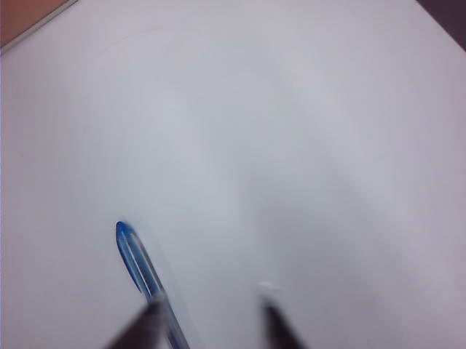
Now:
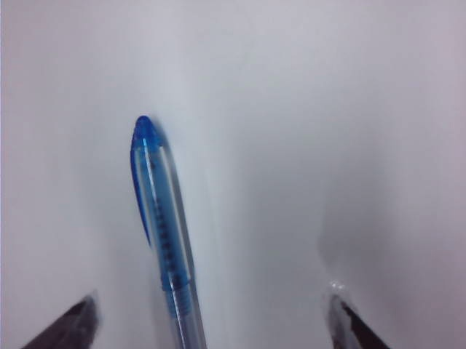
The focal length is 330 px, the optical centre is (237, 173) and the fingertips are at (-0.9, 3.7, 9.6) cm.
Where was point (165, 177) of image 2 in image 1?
[137, 247]
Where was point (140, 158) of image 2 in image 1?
[122, 242]
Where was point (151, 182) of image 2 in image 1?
[130, 251]
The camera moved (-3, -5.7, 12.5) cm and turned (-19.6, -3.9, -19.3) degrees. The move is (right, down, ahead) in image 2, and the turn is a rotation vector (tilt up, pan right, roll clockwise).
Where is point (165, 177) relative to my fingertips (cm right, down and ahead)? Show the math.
Same point in image 1: (137, 247)
Lens distortion: small
Corrected for the turn = (137, 247) rotated by (19.6, 3.9, 19.3) degrees = (161, 102)
Shift in y = 102 - 177 = -75 px
Pixels from centre = 102 - 173 = -71 px
Depth = (focal length * move down - pixels from centre * move ahead) / shift = (330 * (-5.7) - (-71) * 12.5) / (-75) = (-1881 - (-887.5)) / (-75) = -993.5 / (-75) = 13.2 cm
Right of the camera = (x - centre x) * depth / focal length = (165 - 237) * 13.2 / 330 = -2.9 cm
Down from the camera = (y - centre y) * depth / focal length = (177 - 173) * 13.2 / 330 = 0.2 cm
Offset = (right, down, depth) - fingertips = (-2.9, 0.2, 13.2) - (-0.9, 3.7, 9.6) = (-2.0, -3.5, 3.6) cm
Between the fingers? no
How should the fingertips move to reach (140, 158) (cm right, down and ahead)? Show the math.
Same point in image 1: (122, 242)
Lens distortion: small
Corrected for the turn = (122, 242) rotated by (19.6, 3.9, 19.3) degrees = (149, 92)
Shift in y = 92 - 158 = -66 px
Pixels from centre = 92 - 173 = -81 px
Depth = (focal length * move down - pixels from centre * move ahead) / shift = (330 * (-5.7) - (-81) * 12.5) / (-66) = (-1881 - (-1012.5)) / (-66) = -868.5 / (-66) = 13.2 cm
Right of the camera = (x - centre x) * depth / focal length = (140 - 237) * 13.2 / 330 = -3.9 cm
Down from the camera = (y - centre y) * depth / focal length = (158 - 173) * 13.2 / 330 = -0.6 cm
Offset = (right, down, depth) - fingertips = (-3.9, -0.6, 13.2) - (-0.9, 3.7, 9.6) = (-3.0, -4.3, 3.6) cm
Between the fingers? no
